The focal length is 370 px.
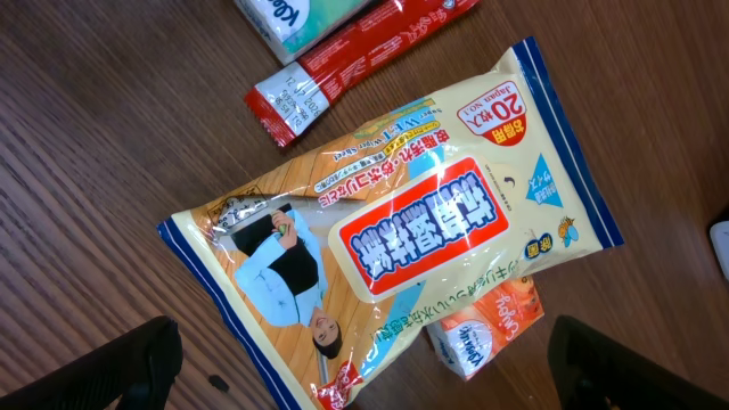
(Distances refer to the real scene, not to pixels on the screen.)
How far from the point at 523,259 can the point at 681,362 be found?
0.29 metres

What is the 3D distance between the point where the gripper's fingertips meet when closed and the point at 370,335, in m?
0.11

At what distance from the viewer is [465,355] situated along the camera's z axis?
0.724 ft

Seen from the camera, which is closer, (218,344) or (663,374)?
(663,374)

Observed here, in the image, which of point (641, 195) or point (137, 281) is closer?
point (137, 281)

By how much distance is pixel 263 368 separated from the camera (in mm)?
194

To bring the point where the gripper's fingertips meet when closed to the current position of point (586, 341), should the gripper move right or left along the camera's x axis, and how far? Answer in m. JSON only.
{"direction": "right", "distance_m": 0.049}

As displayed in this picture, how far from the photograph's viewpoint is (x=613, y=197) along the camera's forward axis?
29.0 cm

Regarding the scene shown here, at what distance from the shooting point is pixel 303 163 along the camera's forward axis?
0.19 metres

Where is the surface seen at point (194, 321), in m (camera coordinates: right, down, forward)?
(-0.091, 0.062, 0.196)

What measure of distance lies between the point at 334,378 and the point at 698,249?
1.165 ft

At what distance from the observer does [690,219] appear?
0.33 metres

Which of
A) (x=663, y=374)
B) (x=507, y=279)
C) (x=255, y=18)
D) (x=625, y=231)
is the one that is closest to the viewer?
(x=663, y=374)

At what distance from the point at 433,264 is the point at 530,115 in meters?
0.10

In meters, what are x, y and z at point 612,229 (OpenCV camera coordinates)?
(0.148, 0.014, 0.219)

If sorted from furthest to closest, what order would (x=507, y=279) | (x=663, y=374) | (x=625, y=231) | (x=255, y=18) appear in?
(x=625, y=231) > (x=507, y=279) > (x=255, y=18) > (x=663, y=374)

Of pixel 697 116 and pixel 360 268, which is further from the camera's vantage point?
pixel 697 116

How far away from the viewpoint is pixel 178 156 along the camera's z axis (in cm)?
18.4

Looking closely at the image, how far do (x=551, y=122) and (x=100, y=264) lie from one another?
0.25 metres

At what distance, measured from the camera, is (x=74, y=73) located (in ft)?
0.55

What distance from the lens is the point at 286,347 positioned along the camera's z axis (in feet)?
0.60

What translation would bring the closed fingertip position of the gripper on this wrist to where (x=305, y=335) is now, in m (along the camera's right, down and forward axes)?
(-0.029, 0.032, 0.091)

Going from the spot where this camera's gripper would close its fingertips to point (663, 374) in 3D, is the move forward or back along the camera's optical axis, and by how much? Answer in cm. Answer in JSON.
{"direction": "back", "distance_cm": 3.0}

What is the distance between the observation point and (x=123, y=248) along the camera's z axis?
0.592 feet

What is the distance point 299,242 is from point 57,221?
0.366ft

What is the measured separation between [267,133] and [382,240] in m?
0.08

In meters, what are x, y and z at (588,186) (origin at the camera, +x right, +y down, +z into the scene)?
(0.132, -0.012, 0.218)
